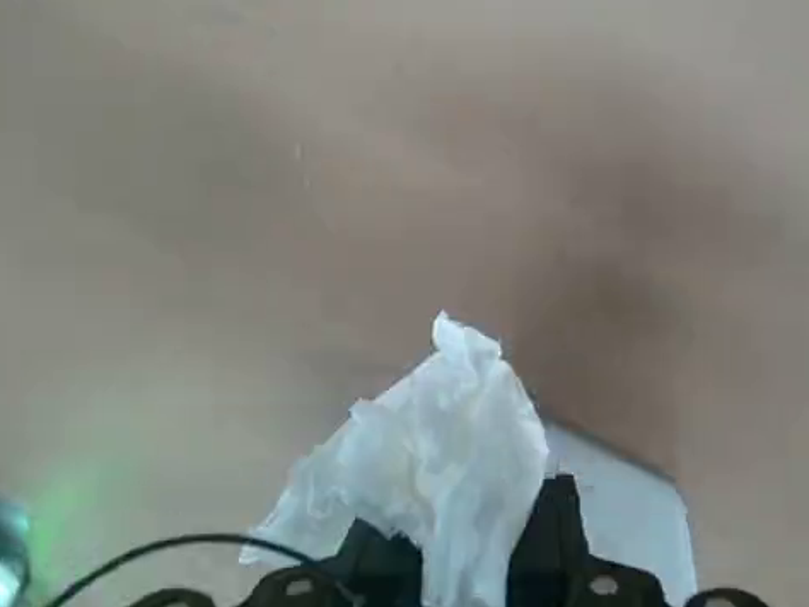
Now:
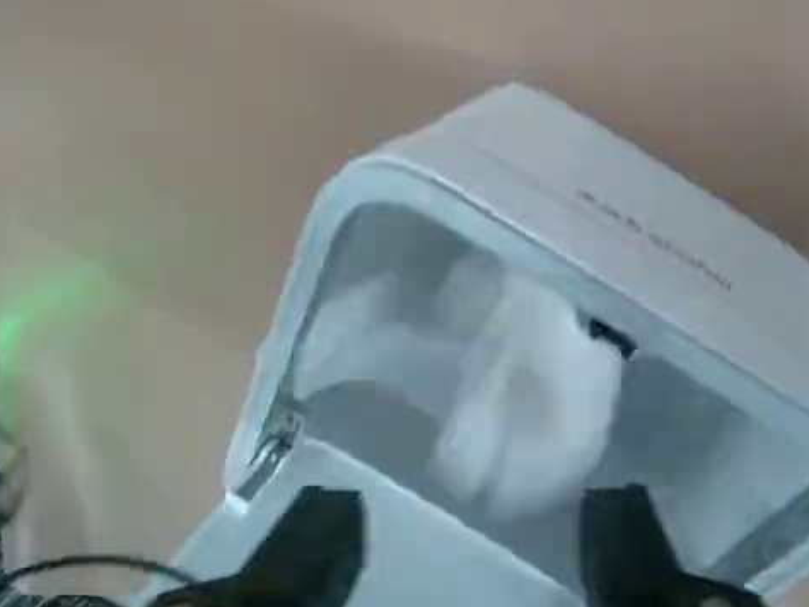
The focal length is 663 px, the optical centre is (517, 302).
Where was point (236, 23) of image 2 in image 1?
[268, 349]
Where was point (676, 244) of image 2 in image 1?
[591, 527]
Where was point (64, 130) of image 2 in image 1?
[118, 411]
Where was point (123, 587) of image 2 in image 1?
out of view
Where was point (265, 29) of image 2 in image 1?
[291, 354]
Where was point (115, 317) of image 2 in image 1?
[153, 535]
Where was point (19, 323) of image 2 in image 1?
[59, 543]
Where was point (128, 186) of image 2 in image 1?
[173, 447]
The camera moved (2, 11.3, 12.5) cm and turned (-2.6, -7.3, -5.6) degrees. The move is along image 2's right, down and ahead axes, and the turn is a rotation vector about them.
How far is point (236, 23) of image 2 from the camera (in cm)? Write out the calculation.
Match in image 1: (268, 349)
Lens distortion: small
With the camera's turn undone = (268, 349) rotated by (2.6, 7.3, 5.6) degrees = (359, 298)
Disparity in y = 298 - 23 = 275 px
Pixels from centre = 298 - 302 = -4 px
Depth = (focal length * move down - pixels from centre * move ahead) / disparity = (663 * 11.3 - (-4) * 12.5) / 275 = (7491.9 - (-50)) / 275 = 7541.9 / 275 = 27.4 cm
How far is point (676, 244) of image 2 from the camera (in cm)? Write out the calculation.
Match in image 1: (591, 527)
Lens distortion: small
With the camera's turn undone = (591, 527) rotated by (2.6, 7.3, 5.6) degrees = (655, 508)
Disparity in y = 508 - 244 = 264 px
Pixels from centre = 508 - 302 = 206 px
Depth = (focal length * move down - pixels from centre * move ahead) / disparity = (663 * 11.3 - 206 * 12.5) / 264 = (7491.9 - 2575) / 264 = 4916.9 / 264 = 18.6 cm
